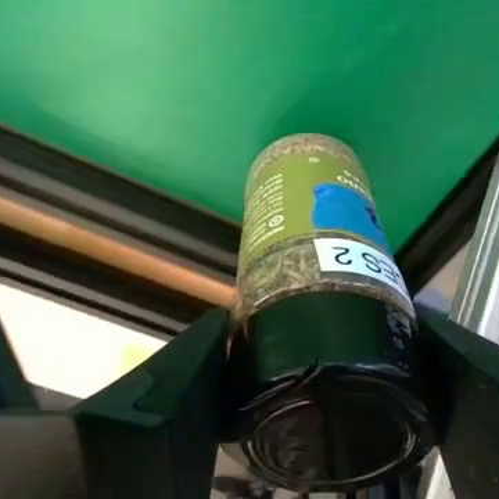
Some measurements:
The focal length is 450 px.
forward distance from the jaw tips along the approach axis to the spice jar seen at (315, 221) (inches) = 0.3
gripper-frame in-plane fingertip move to the spice jar seen at (315, 221) (inches; use signs: + is left and down) = [0.0, -1.0]
